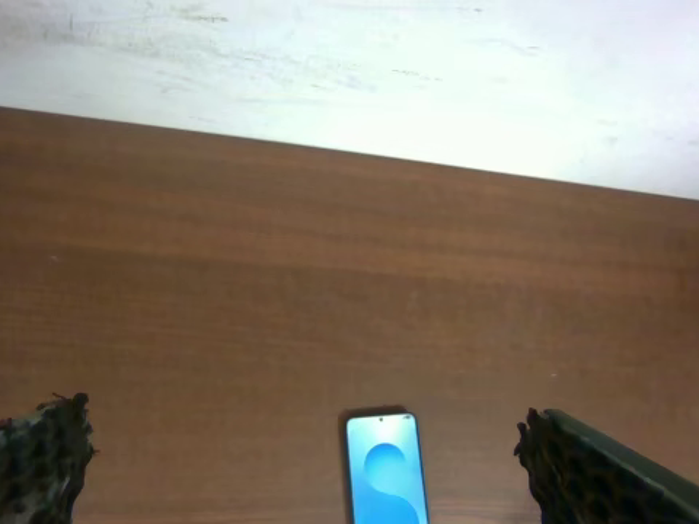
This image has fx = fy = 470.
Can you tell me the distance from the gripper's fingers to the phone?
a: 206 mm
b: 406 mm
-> b
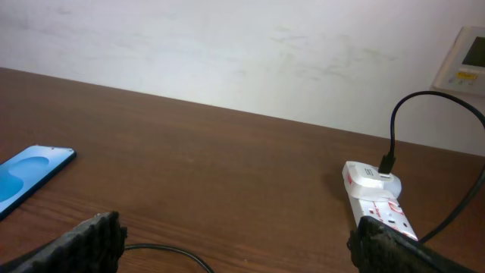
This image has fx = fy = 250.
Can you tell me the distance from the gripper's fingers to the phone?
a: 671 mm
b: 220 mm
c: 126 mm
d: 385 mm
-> d
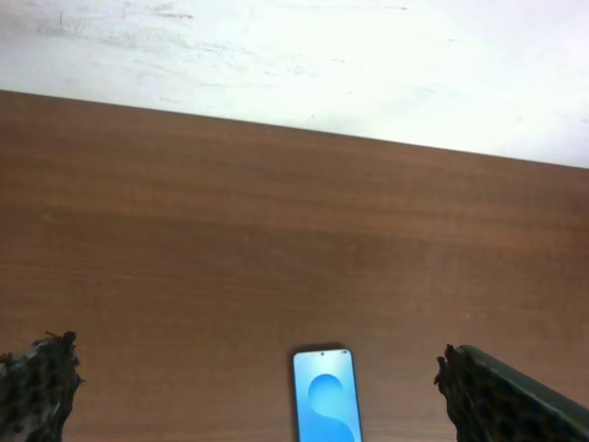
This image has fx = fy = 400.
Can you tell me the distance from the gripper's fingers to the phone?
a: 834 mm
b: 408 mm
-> b
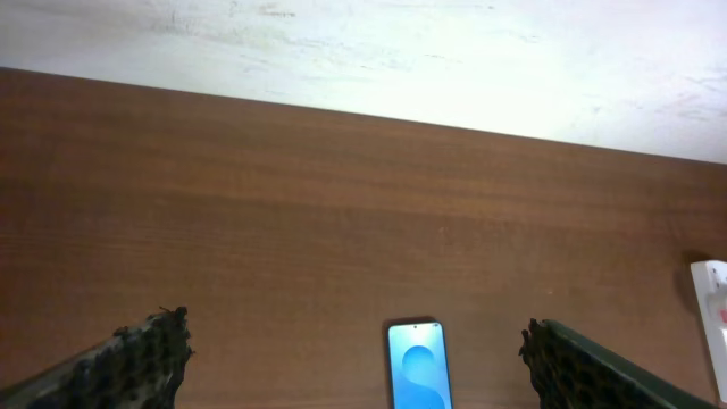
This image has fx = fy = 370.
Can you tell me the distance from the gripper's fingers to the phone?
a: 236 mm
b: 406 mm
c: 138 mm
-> b
